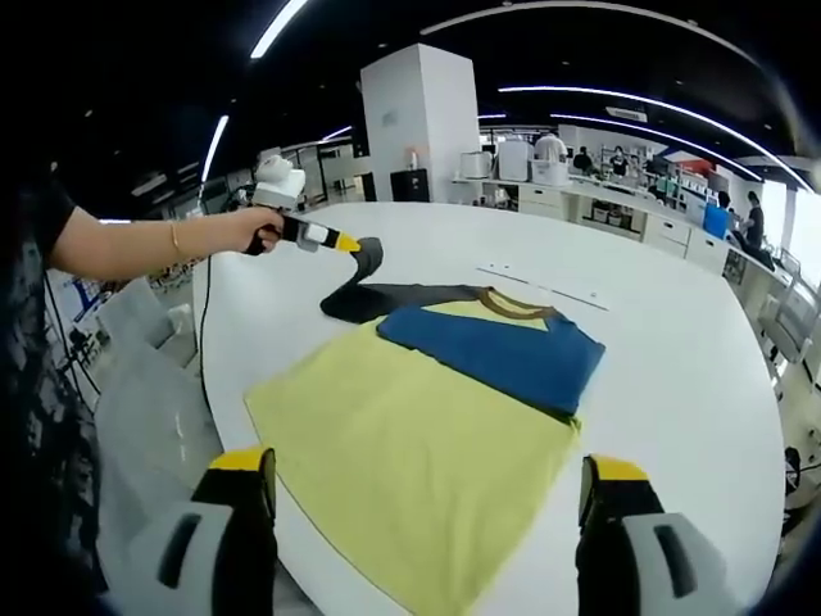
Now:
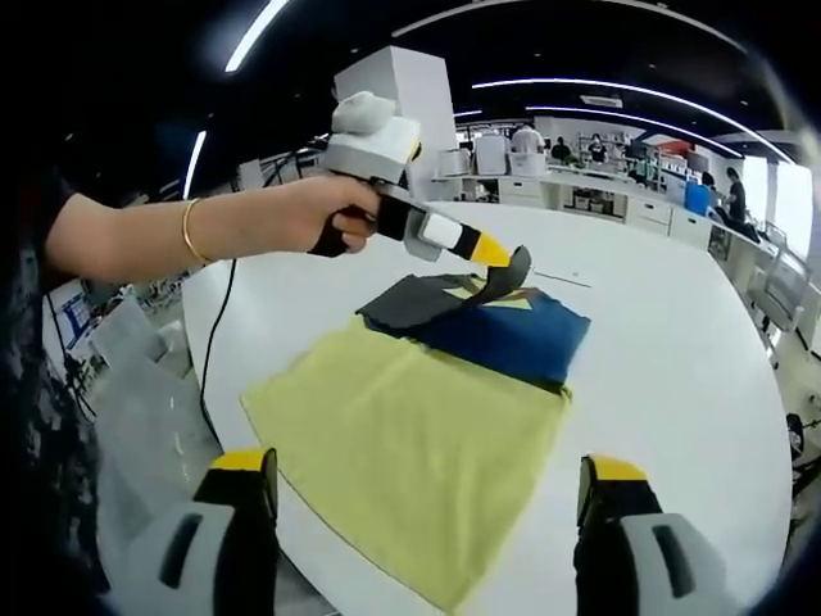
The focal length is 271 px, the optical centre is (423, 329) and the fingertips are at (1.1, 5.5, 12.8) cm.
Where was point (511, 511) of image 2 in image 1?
[509, 540]
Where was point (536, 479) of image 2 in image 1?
[537, 508]
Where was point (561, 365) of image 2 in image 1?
[572, 393]
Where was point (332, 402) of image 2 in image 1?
[337, 410]
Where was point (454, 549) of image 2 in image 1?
[448, 574]
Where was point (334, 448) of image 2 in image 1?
[335, 459]
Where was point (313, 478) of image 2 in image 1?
[313, 488]
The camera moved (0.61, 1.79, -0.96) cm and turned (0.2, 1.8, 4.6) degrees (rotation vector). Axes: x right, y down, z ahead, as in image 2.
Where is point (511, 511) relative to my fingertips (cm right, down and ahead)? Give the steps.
Match in image 1: (509, 540)
Lens distortion: too large to triangulate
Estimated depth: about 17.4 cm
Right of the camera: about 7.0 cm
Down from the camera: about 14.7 cm
From the fingertips = (right, down, depth) - fingertips = (7.0, 14.7, 17.4) - (1.1, 5.5, 12.8) = (5.9, 9.2, 4.6) cm
Between the fingers? no
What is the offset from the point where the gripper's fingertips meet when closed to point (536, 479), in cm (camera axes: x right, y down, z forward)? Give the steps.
Match in image 1: (537, 508)
Lens distortion: too large to triangulate
Estimated depth: about 19.3 cm
Right of the camera: about 9.7 cm
Down from the camera: about 12.9 cm
From the fingertips = (right, down, depth) - fingertips = (9.7, 12.9, 19.3) - (1.1, 5.5, 12.8) = (8.6, 7.4, 6.5) cm
Between the fingers? no
